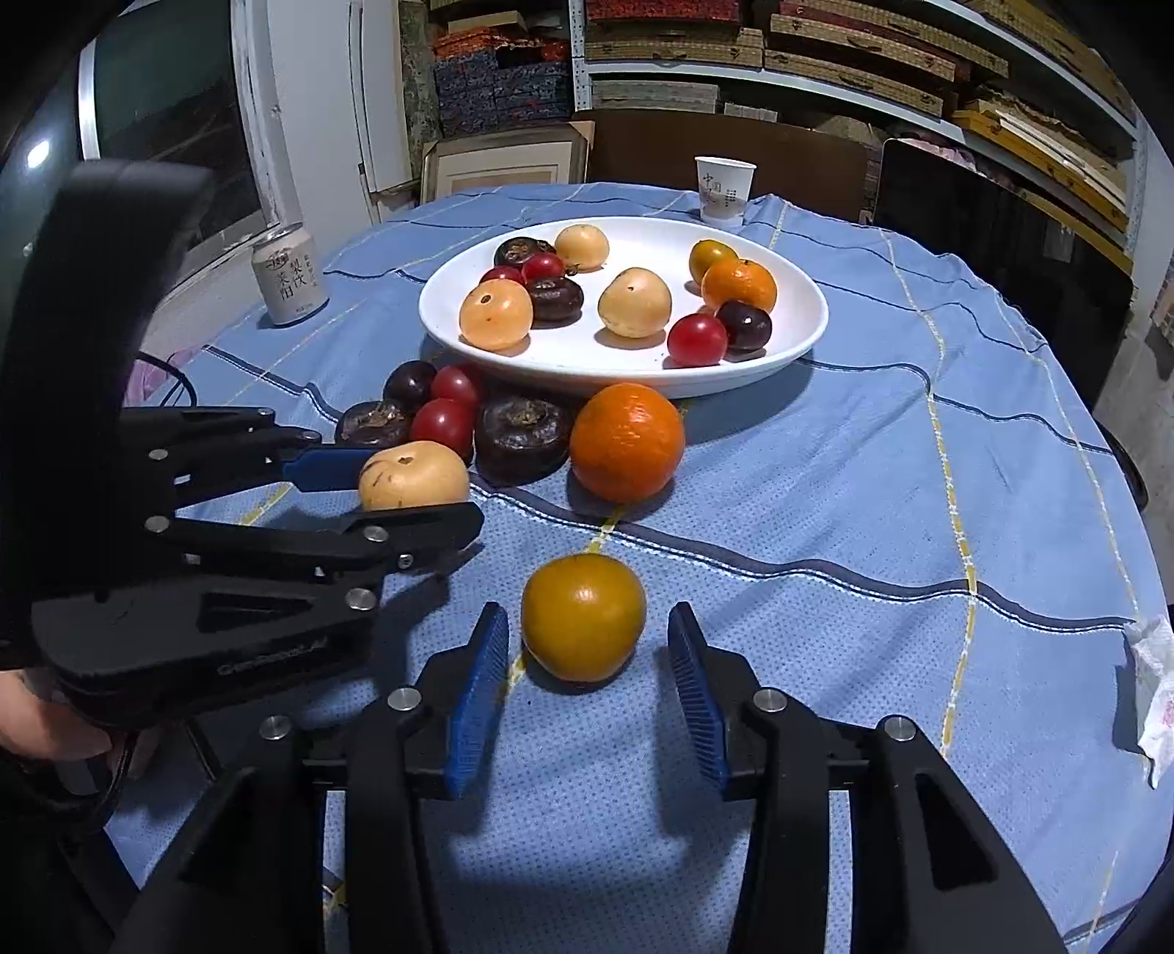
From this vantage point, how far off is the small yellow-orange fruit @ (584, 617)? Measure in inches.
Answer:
4.4
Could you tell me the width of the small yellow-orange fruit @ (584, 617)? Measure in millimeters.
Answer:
34
